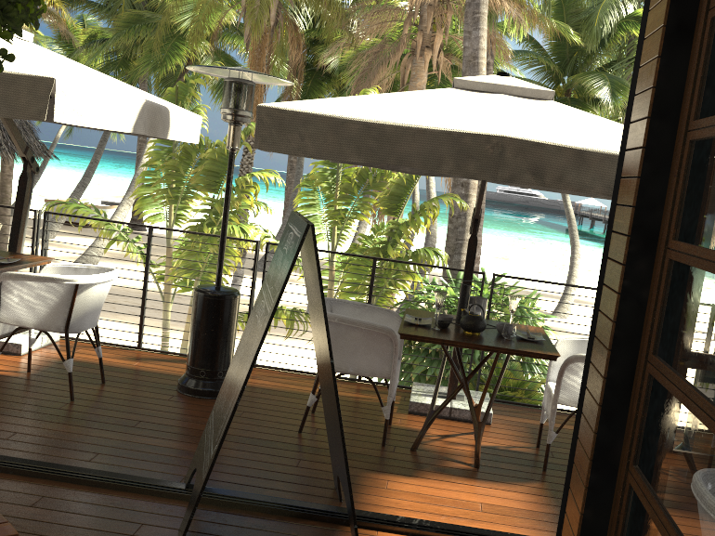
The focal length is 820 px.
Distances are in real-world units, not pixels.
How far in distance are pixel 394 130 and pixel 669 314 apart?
5.16 ft

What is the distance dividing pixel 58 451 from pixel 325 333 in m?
1.80

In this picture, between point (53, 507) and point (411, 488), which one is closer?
point (53, 507)

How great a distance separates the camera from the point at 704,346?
2582 millimetres

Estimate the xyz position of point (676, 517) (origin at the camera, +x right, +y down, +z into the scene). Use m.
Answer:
(1.04, 0.81, 2.61)

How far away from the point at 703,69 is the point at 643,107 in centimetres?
32

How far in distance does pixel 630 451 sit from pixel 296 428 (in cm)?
241

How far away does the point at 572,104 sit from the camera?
3065 cm

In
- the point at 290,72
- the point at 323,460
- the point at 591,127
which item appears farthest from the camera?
the point at 290,72

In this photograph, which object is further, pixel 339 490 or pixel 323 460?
pixel 323 460

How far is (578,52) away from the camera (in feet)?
105

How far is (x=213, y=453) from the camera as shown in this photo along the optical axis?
3.41 meters

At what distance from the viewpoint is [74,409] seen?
5.00m

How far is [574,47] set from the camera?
1247 inches

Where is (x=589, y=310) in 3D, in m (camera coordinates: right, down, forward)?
(8.04, 1.48, 28.17)

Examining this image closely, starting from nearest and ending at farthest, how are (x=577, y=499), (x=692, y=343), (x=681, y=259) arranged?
(x=692, y=343) → (x=681, y=259) → (x=577, y=499)

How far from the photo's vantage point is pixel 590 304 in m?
30.2

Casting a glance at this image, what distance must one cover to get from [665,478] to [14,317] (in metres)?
3.95

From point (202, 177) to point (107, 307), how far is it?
8388 mm

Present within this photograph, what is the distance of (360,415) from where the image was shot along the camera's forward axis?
5.55m

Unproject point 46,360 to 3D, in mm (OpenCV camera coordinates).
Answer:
(-2204, 661, 5970)

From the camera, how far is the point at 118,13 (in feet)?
107

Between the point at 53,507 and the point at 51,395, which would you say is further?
the point at 51,395
